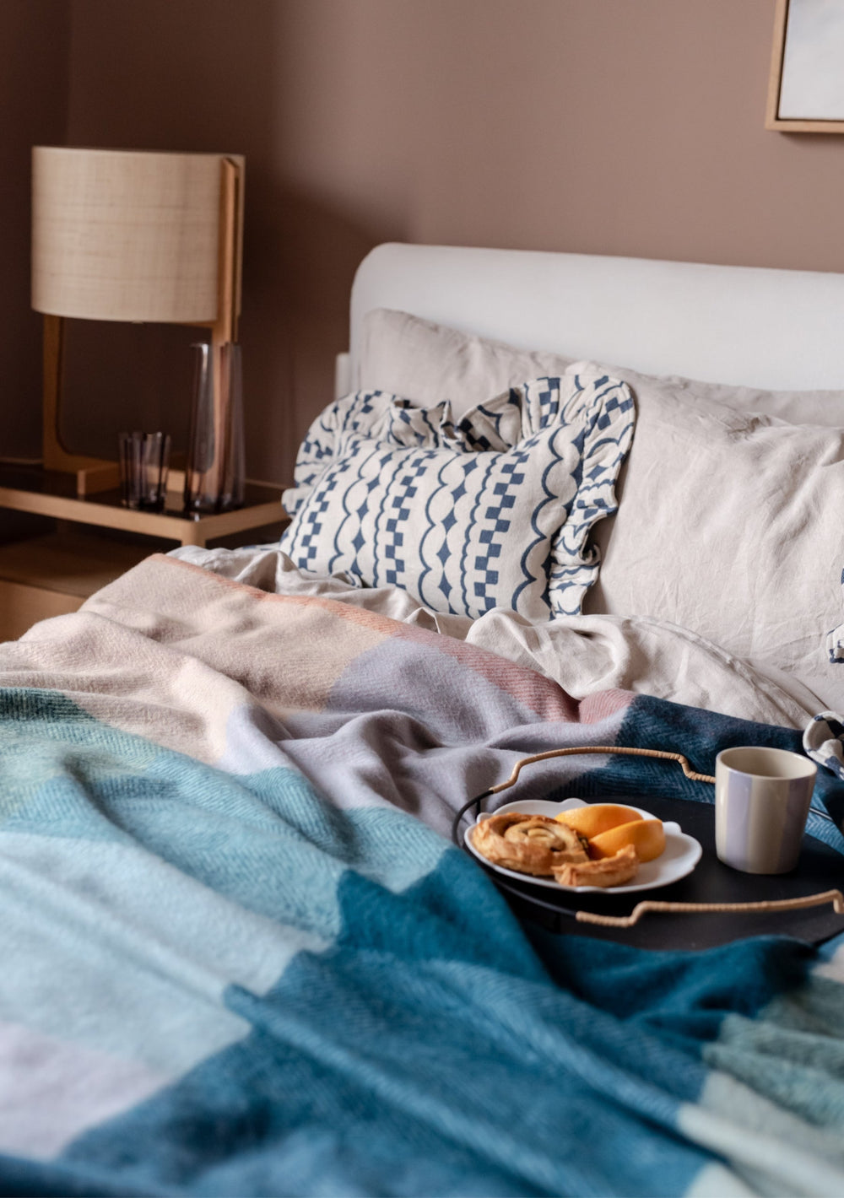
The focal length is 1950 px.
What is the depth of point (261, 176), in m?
2.975
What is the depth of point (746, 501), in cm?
216.4
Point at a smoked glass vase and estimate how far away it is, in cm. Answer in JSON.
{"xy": [216, 431], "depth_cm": 276.5}
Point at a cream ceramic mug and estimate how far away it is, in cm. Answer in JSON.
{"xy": [761, 807], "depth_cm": 163.9}
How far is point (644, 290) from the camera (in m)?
2.548
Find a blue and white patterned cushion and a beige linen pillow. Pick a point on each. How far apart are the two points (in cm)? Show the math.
Blue and white patterned cushion: pixel (463, 493), depth ≈ 230.6 cm
Beige linen pillow: pixel (444, 363), depth ≈ 256.4 cm
Gap in the image plane ≈ 18.6 cm
Depth gap = 256.4 - 230.6 = 25.8 cm
Distance = sqrt(gap in the image plane^2 + depth gap^2) = sqrt(18.6^2 + 25.8^2) = 31.8 cm
